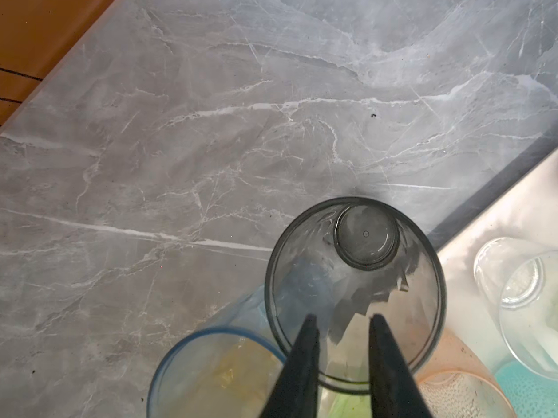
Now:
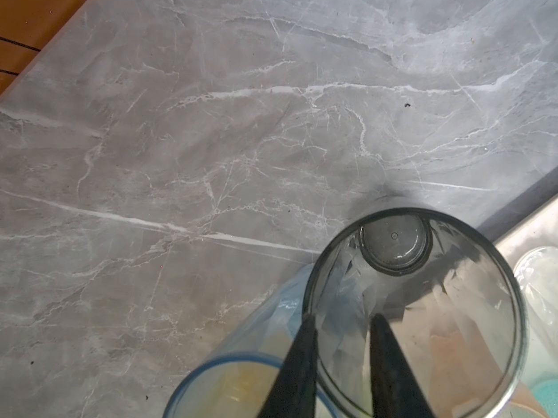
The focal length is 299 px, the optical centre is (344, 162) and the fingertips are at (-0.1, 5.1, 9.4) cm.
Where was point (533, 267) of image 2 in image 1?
[488, 256]
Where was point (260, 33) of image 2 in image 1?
[240, 56]
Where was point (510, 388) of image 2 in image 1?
[434, 349]
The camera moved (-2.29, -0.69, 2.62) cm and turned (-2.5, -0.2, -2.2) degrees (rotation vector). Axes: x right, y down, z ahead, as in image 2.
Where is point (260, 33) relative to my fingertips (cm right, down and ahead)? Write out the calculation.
Same point in image 1: (240, 56)
Lens distortion: small
With the camera's turn undone = (240, 56) rotated by (2.5, 0.2, 2.2) degrees = (244, 37)
Parallax in x = 244 − 260 = -16 px
Pixels from centre = 244 − 344 = -100 px
Depth = (focal length × move right − pixels from centre × move ahead) / parallax = (299 × (-2.29) − (-100) × 2.62) / (-16) = (-684.71 − (-262)) / (-16) = -422.71 / (-16) = 26.4 cm
Right of the camera ≈ -7.4 cm
Down from the camera ≈ -10.7 cm
Offset = (right, down, depth) − fingertips = (-7.4, -10.7, 26.4) − (-0.1, 5.1, 9.4) = (-7.3, -15.8, 17.0) cm
If I closed now, would that point be between the fingertips? no
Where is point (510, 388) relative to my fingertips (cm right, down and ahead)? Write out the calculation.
Same point in image 1: (434, 349)
Lens distortion: small
With the camera's turn undone = (434, 349) rotated by (2.5, 0.2, 2.2) degrees = (426, 335)
Parallax in x = 426 − 510 = -84 px
Pixels from centre = 426 − 344 = 82 px
Depth = (focal length × move right − pixels from centre × move ahead) / parallax = (299 × (-2.29) − 82 × 2.62) / (-84) = (-684.71 − 214.84) / (-84) = -899.55 / (-84) = 10.7 cm
Right of the camera ≈ 5.9 cm
Down from the camera ≈ 7.6 cm
Offset = (right, down, depth) − fingertips = (5.9, 7.6, 10.7) − (-0.1, 5.1, 9.4) = (6.0, 2.5, 1.3) cm
If I closed now, would that point be between the fingertips? no
